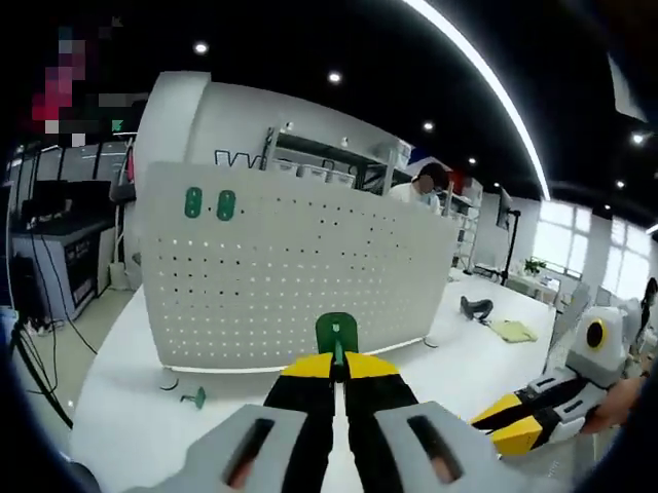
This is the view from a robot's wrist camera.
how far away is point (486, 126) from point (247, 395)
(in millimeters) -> about 3973mm
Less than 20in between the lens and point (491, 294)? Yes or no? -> no
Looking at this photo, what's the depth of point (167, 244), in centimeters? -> about 25.2cm
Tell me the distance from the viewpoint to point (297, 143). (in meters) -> about 2.253m
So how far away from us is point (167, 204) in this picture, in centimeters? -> about 23.9cm
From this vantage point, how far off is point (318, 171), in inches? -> about 86.8in
